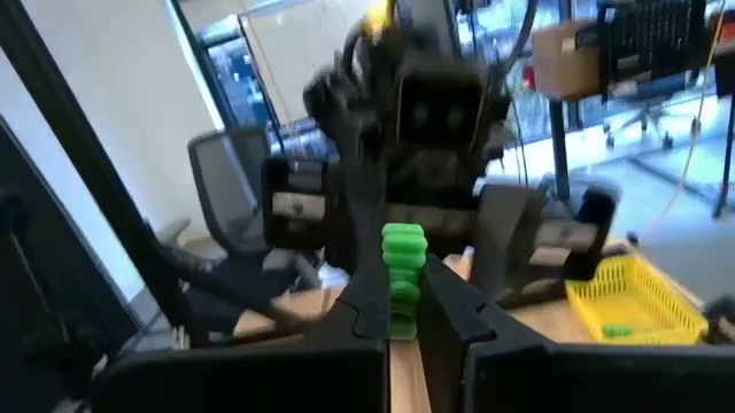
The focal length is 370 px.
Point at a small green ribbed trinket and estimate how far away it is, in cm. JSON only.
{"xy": [402, 258], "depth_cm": 9.6}
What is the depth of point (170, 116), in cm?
323.9
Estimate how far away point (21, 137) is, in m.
2.02
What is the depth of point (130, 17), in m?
2.98
